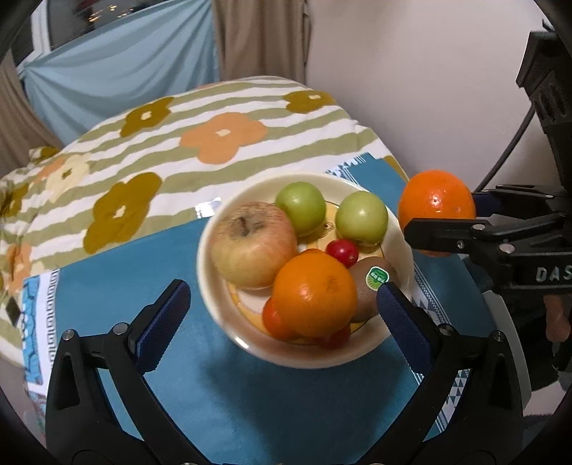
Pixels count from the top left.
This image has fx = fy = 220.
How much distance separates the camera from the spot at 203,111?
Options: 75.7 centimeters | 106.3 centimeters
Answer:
75.7 centimeters
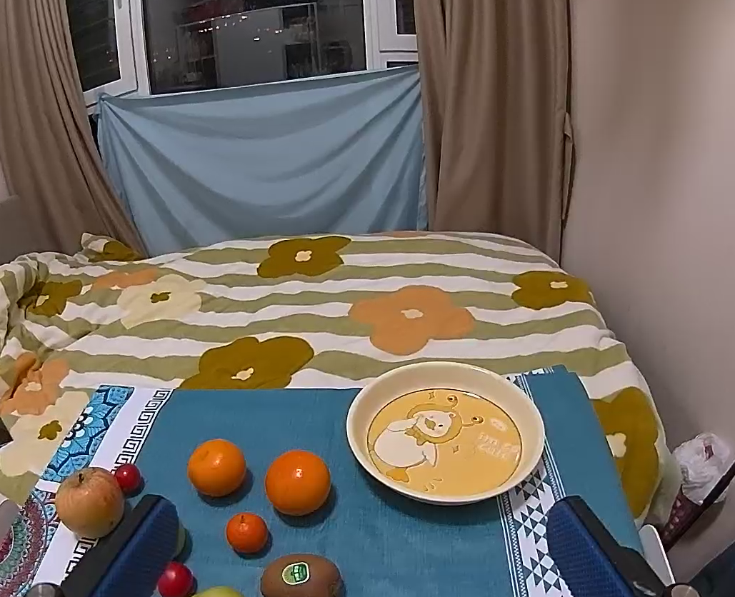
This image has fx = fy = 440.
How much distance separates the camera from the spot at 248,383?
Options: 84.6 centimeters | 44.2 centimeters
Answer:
84.6 centimeters
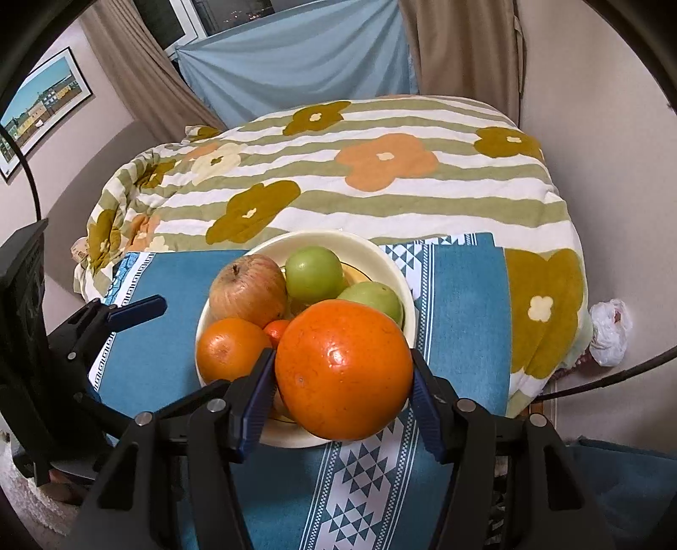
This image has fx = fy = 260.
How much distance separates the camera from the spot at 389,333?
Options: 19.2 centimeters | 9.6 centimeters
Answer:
9.6 centimeters
